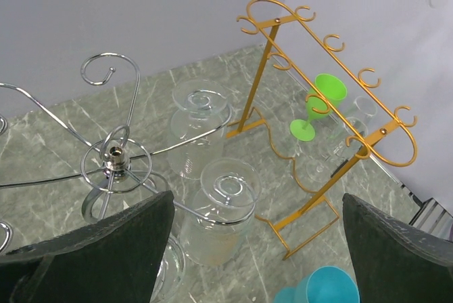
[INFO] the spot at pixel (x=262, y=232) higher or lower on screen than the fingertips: lower
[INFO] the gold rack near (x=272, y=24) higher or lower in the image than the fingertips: higher
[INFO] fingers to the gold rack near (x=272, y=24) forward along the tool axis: 35.8cm
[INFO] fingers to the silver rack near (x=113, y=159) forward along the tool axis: 7.4cm
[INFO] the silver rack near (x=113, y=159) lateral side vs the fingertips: left
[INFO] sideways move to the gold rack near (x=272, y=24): right by 0.8cm
